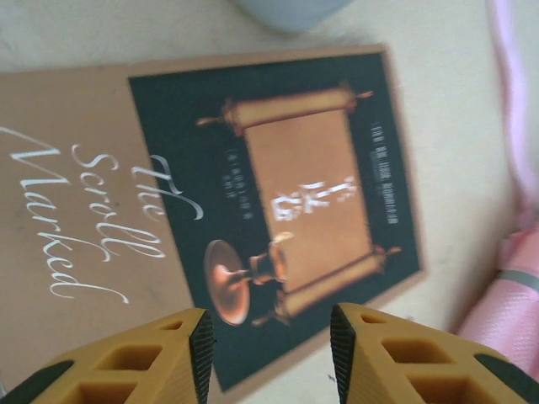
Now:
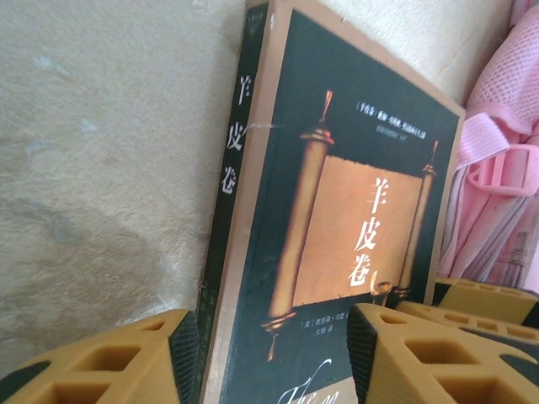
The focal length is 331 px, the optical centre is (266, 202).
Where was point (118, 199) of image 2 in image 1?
out of view
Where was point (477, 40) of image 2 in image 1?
[453, 302]
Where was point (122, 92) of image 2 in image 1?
out of view
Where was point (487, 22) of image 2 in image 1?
[464, 283]
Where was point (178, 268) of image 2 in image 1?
out of view
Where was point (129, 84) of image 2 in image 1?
out of view
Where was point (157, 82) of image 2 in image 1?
out of view
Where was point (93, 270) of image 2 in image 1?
out of view
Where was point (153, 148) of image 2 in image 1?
out of view
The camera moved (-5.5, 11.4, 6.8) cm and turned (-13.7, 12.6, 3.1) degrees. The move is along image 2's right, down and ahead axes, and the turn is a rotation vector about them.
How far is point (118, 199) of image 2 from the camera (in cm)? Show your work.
Match in image 1: out of view, so can't triangulate
Depth ≈ 8.7 cm
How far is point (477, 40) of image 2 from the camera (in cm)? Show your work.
Match in image 1: (453, 302)
Lens distortion: small
Without the rotation = (453, 302) rotated by (13.7, -12.6, -3.1) degrees = (364, 208)
Disparity in y = 208 − 40 = 168 px
Pixels from centre = 208 − 202 = 6 px
Depth = (focal length × move down − pixels from centre × move ahead) ÷ disparity = (331 × 11.4 − 6 × 6.8) ÷ 168 = (3773.4 − 40.8) ÷ 168 = 3732.6 ÷ 168 = 22.2 cm
